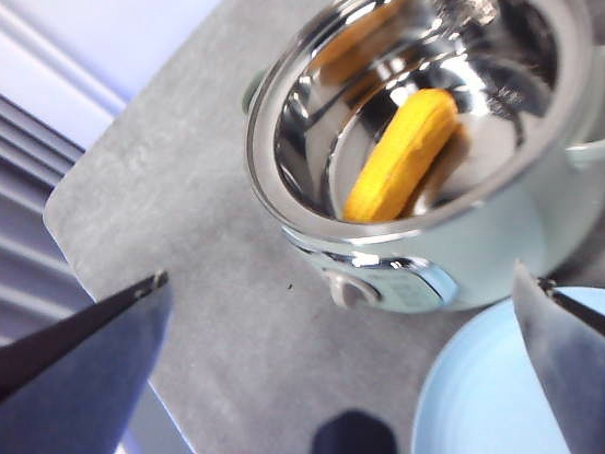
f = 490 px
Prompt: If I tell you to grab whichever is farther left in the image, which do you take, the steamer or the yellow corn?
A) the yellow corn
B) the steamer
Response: A)

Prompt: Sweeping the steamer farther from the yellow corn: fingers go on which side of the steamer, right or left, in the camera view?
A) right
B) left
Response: B)

